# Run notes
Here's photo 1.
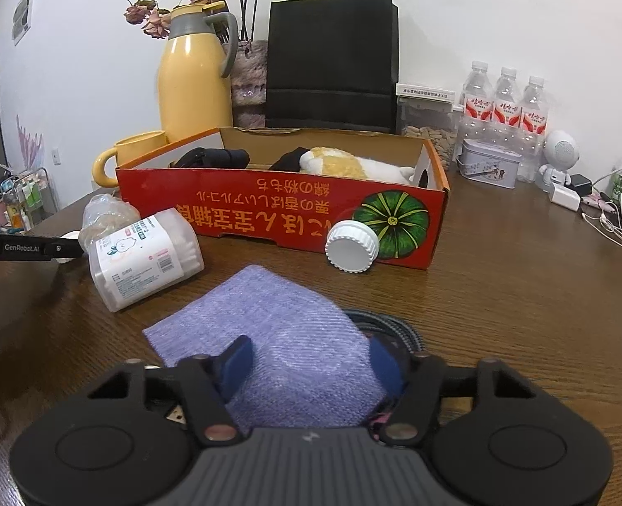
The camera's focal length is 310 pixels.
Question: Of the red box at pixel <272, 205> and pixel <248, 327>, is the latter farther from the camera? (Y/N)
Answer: N.

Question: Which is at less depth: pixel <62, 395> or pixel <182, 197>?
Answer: Pixel <62, 395>.

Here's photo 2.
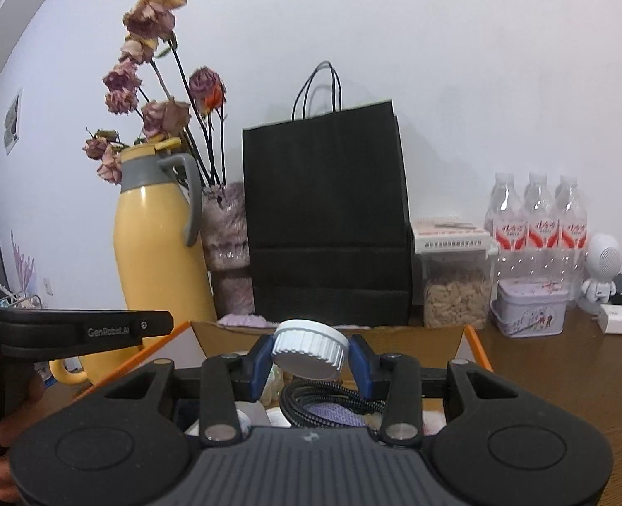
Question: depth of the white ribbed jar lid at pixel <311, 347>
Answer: 124 millimetres.

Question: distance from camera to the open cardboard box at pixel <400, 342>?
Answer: 294 millimetres.

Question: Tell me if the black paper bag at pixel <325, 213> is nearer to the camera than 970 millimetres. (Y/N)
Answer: Y.

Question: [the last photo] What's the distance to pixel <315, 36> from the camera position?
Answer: 485 millimetres.

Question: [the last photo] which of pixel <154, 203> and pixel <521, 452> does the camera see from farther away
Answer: Pixel <154, 203>.

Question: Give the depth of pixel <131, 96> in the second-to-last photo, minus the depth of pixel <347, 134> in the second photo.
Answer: 411 millimetres.

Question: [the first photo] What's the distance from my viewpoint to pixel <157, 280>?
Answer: 203 millimetres.

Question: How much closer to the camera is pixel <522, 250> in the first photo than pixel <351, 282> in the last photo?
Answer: 171 millimetres.

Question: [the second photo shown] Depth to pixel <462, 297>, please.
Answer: 386 millimetres.

